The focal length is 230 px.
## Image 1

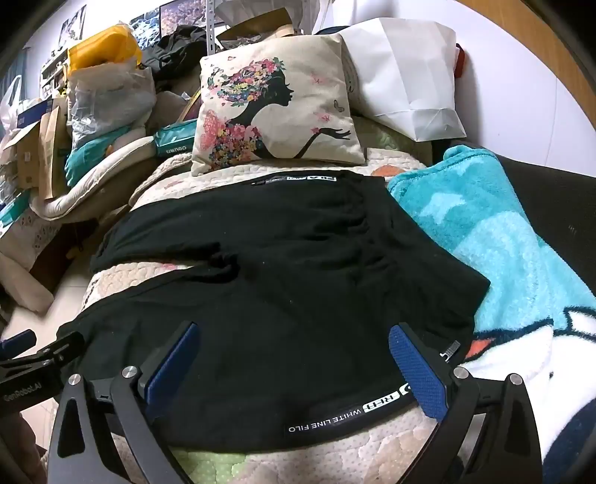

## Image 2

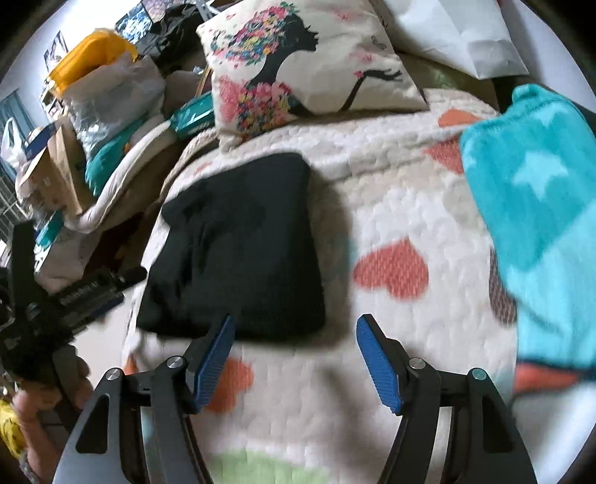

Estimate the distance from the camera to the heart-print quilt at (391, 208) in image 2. 21 centimeters
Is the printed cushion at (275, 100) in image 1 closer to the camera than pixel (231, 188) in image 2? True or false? False
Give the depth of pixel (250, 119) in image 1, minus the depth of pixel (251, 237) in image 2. 21 centimeters
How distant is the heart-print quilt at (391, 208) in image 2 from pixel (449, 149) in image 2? 13 centimeters
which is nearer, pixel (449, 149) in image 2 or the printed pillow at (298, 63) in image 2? Pixel (449, 149) in image 2
